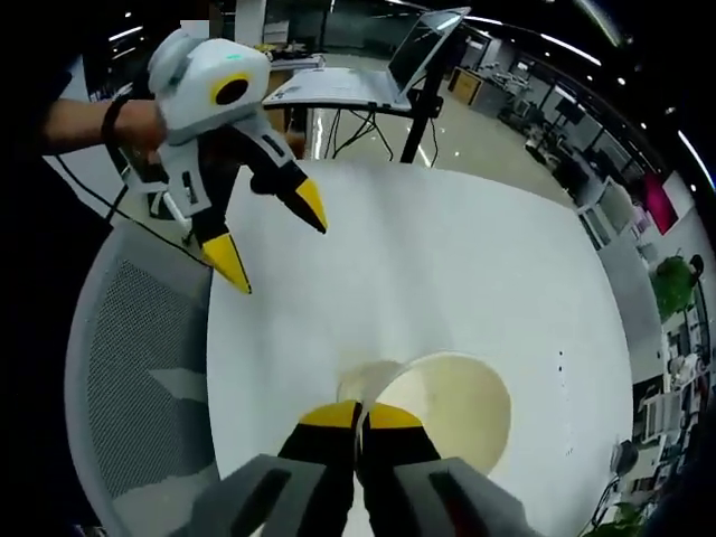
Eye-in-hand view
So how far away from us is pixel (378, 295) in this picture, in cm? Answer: Looks like 33.1 cm.
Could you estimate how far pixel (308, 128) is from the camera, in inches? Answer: Approximately 58.5 in.
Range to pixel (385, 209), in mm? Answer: Depth: 406 mm.
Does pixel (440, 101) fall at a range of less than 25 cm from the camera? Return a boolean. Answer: False
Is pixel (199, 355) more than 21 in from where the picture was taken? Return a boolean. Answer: False
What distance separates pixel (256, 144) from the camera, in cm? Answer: Approximately 15.2 cm.
